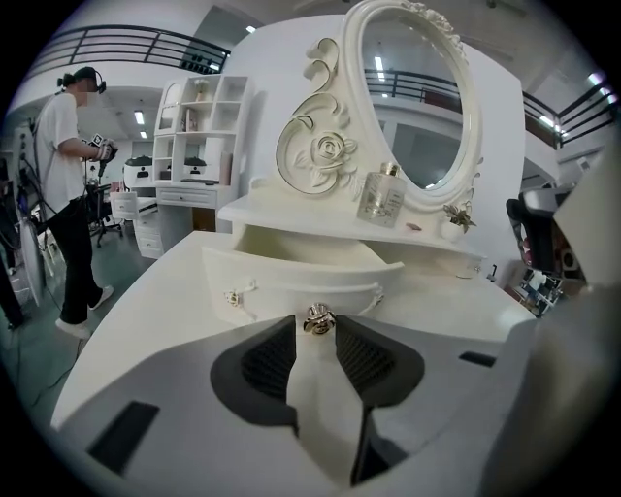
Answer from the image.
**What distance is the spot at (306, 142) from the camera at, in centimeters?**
Approximately 21.4 centimeters.

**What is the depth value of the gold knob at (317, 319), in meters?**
That's 0.110 meters.

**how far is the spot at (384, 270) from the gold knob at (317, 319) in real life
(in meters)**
roughly 0.073 meters

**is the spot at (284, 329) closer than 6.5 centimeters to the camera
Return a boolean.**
false

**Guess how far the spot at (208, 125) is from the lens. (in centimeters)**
That's 99.9 centimeters.

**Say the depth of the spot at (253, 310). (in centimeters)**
Its depth is about 11.3 centimeters.

